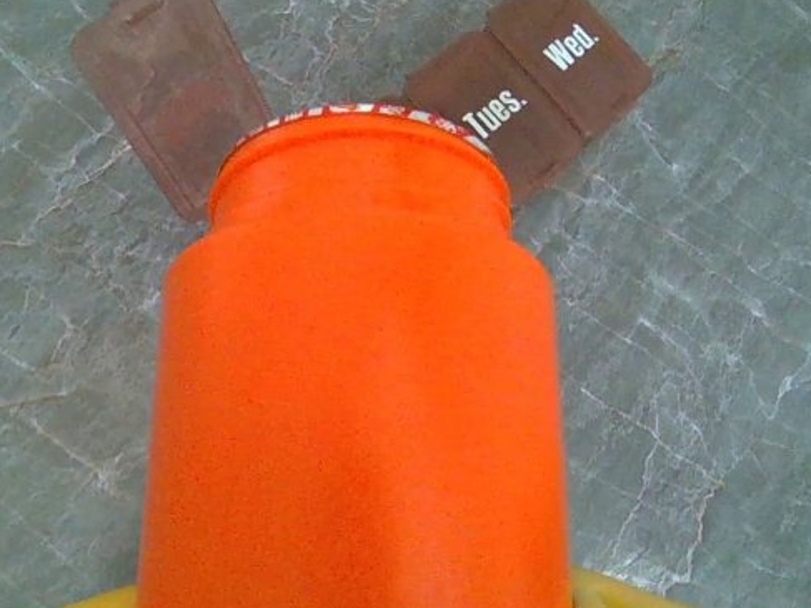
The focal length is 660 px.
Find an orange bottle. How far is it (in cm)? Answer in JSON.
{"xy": [353, 590], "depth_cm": 6.1}
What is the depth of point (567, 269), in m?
0.171
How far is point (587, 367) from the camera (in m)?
0.166
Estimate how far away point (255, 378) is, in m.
0.068
